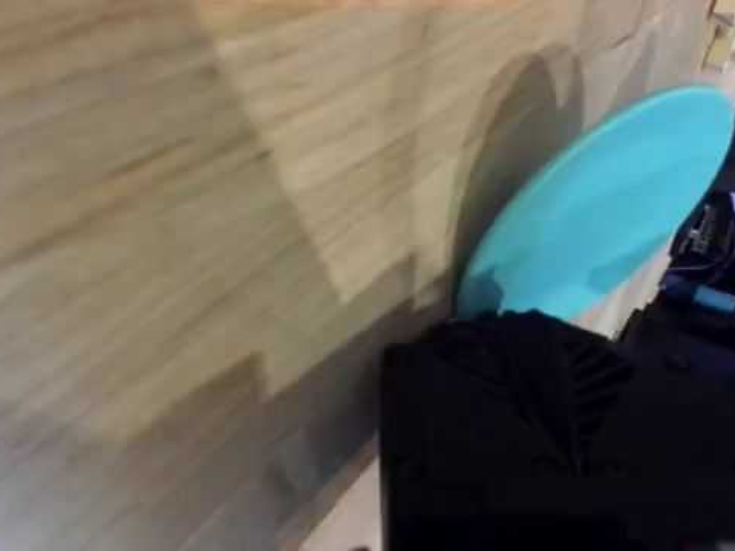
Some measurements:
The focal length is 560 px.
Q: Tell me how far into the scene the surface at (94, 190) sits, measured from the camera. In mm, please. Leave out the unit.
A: 72
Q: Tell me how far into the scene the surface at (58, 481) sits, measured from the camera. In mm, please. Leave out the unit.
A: 84
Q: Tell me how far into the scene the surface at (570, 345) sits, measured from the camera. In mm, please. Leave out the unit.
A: 171
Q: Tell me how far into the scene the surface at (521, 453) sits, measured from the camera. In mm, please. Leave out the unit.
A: 129
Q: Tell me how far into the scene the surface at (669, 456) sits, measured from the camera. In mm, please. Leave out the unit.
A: 130
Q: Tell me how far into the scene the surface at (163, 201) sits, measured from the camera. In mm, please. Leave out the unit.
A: 82
